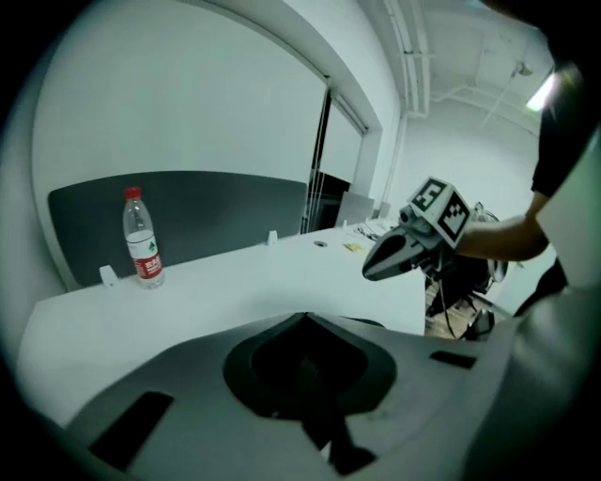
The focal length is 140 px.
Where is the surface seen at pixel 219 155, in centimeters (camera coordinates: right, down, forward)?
(-31.2, -32.5, 43.9)

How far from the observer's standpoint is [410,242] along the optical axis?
0.611 feet

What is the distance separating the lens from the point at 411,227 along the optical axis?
193 mm

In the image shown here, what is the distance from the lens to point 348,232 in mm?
923

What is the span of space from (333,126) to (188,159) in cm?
103.0

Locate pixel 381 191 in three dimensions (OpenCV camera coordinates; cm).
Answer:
(123.6, -79.1, 197.2)

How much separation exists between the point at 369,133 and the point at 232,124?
4.866ft

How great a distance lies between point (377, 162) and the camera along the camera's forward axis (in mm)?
1335

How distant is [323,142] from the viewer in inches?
35.26

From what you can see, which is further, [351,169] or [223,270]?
[351,169]

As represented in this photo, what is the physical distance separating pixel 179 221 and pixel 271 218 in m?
0.30

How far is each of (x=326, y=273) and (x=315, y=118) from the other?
2.836 feet

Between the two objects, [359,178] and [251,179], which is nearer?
[251,179]

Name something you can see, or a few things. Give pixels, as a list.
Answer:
- bottle [141, 246]

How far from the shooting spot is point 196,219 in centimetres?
33.1

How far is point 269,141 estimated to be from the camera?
0.56 meters

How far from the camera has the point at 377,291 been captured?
41.0cm

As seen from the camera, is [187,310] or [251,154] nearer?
[187,310]
